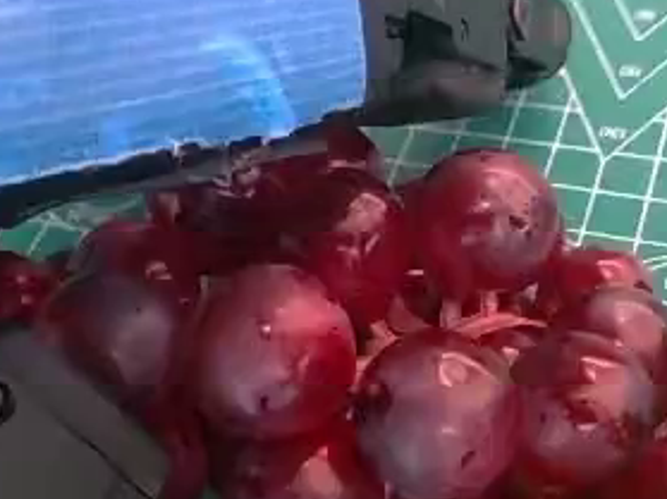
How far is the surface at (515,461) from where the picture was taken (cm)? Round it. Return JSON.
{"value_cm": 11}
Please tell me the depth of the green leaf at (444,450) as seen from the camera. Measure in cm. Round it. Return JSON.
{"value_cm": null}
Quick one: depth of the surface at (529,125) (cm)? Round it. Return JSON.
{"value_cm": 18}
